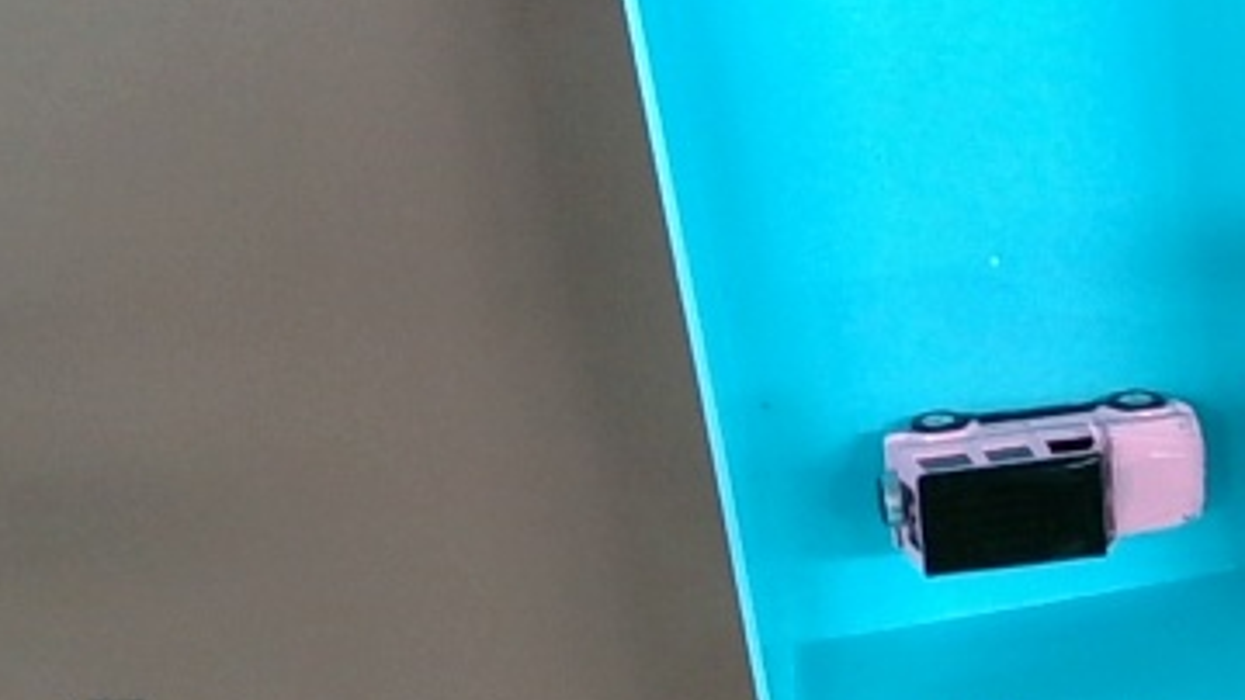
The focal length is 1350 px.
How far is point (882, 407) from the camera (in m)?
0.547
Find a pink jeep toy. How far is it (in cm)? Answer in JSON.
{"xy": [1000, 490], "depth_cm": 49.5}
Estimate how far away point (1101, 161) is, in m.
0.525
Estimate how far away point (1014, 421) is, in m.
0.531
